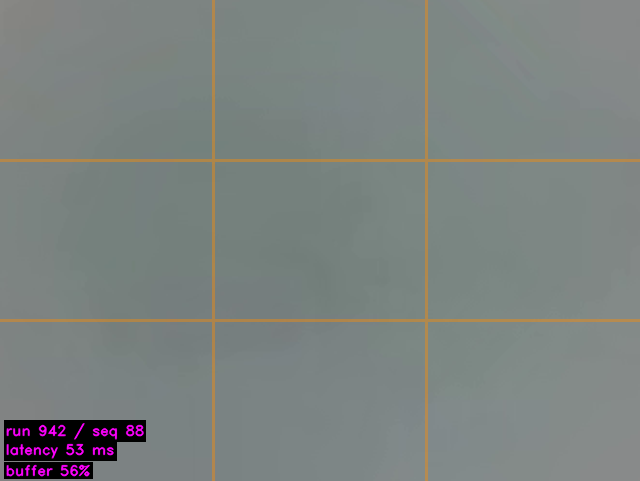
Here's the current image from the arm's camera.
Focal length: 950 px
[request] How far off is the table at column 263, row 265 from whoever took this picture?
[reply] 30.8 cm
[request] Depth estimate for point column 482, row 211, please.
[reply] 32.0 cm
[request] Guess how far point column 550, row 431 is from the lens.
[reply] 28.0 cm
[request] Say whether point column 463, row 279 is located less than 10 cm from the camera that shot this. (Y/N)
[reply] N
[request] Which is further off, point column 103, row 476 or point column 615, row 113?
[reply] point column 615, row 113
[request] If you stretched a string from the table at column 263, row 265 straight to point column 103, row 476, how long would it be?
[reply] 8.1 cm
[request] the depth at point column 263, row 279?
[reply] 30.5 cm
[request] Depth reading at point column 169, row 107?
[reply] 34.3 cm
